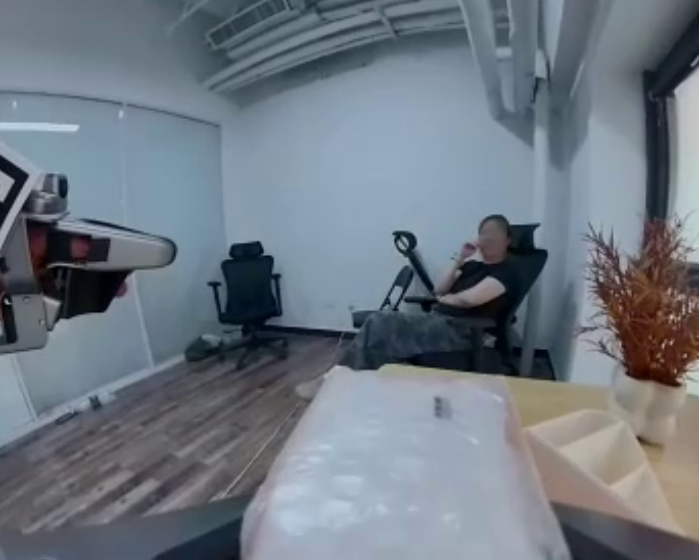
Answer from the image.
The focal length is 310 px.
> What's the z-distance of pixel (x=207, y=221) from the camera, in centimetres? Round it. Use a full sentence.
Seen from the camera, pixel (x=207, y=221) lies at a depth of 320 cm.
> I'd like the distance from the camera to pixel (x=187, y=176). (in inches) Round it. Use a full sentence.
The z-distance from the camera to pixel (x=187, y=176) is 117 in.
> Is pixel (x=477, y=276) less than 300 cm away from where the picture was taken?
yes
